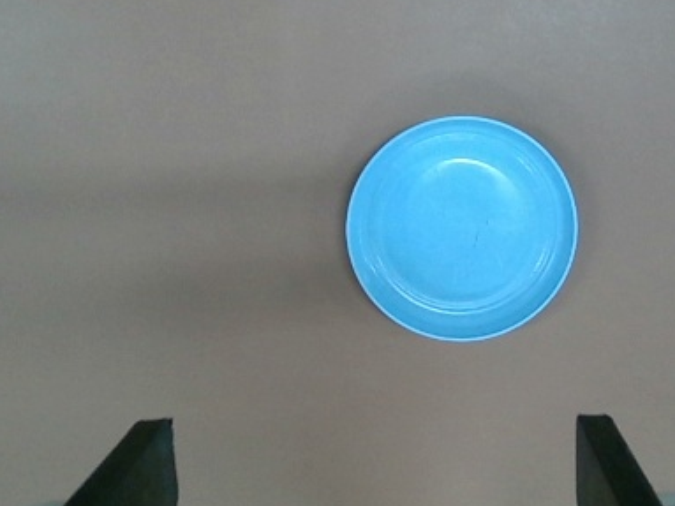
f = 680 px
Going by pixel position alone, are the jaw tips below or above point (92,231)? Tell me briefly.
The jaw tips appear below point (92,231) in the image.
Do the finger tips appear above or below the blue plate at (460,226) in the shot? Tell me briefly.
The finger tips appear below the blue plate at (460,226) in the shot.
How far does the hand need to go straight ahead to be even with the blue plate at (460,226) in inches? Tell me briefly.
17.3 inches more.
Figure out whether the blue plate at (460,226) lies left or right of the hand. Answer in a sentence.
It's right for the blue plate at (460,226).
